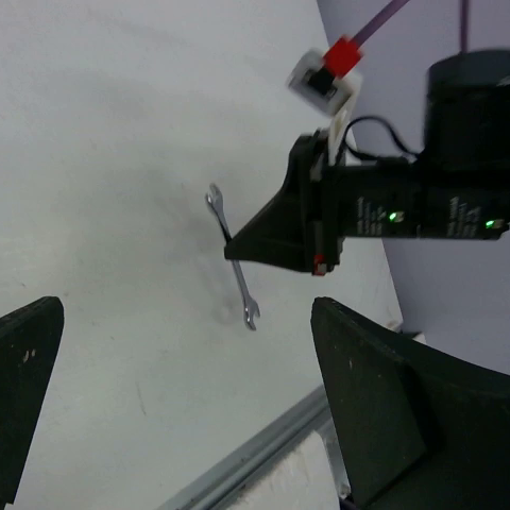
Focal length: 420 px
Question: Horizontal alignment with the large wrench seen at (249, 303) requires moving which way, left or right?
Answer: Looks like right.

